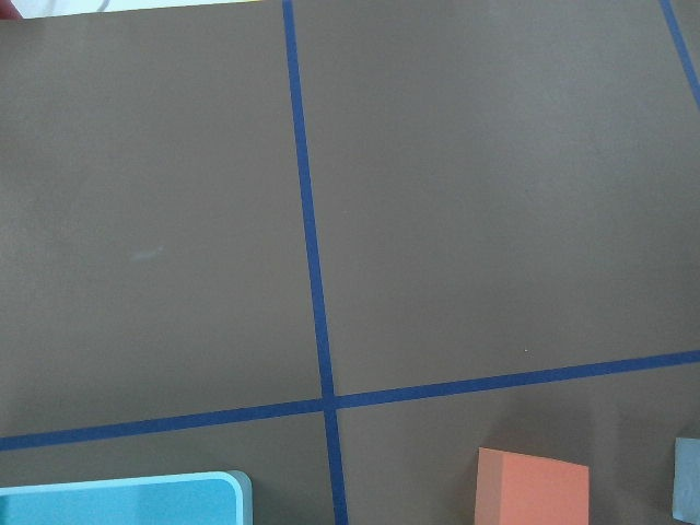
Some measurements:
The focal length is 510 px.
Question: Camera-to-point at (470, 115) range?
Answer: The point at (470, 115) has a depth from the camera of 48.8 cm.

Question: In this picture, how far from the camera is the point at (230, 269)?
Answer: Seen from the camera, the point at (230, 269) lies at a depth of 43.6 cm.

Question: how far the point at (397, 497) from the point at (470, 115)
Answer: The real-world distance between the point at (397, 497) and the point at (470, 115) is approximately 34.6 cm.

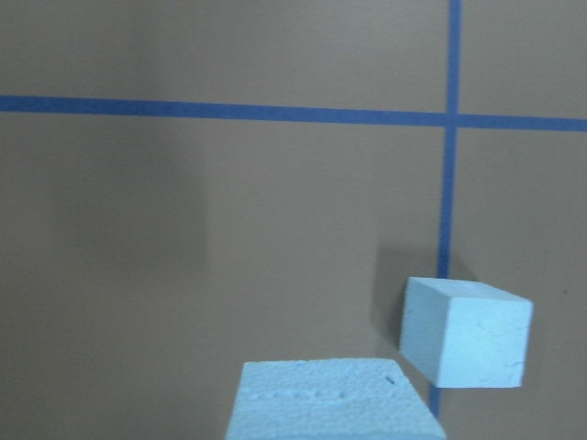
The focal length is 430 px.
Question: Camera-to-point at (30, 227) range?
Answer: The point at (30, 227) has a depth from the camera of 28.0 cm.

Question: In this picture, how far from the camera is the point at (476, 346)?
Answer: Seen from the camera, the point at (476, 346) lies at a depth of 26.2 cm.

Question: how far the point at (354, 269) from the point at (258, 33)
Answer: The real-world distance between the point at (354, 269) and the point at (258, 33) is approximately 18.2 cm.

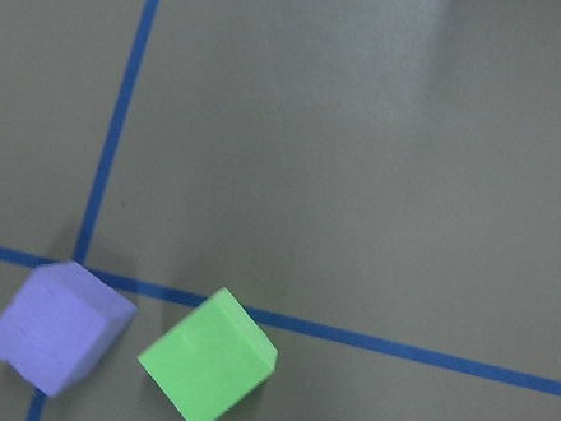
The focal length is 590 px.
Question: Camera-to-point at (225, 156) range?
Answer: The point at (225, 156) has a depth from the camera of 41.2 cm.

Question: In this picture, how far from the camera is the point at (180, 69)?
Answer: Seen from the camera, the point at (180, 69) lies at a depth of 41.2 cm.

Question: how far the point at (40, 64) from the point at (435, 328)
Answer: The real-world distance between the point at (40, 64) and the point at (435, 328) is approximately 33.3 cm.

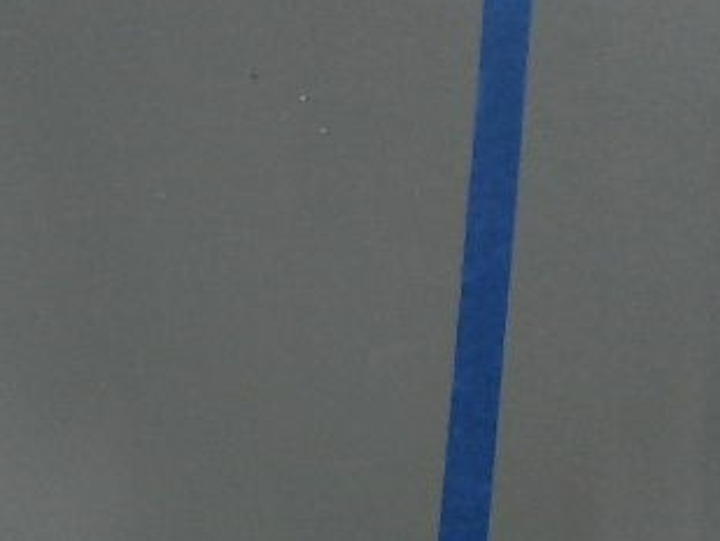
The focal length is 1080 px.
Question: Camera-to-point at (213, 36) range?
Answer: The point at (213, 36) has a depth from the camera of 22.6 cm.

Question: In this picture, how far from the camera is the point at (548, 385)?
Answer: Seen from the camera, the point at (548, 385) lies at a depth of 21.5 cm.

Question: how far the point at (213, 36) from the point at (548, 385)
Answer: The real-world distance between the point at (213, 36) and the point at (548, 385) is approximately 10.0 cm.

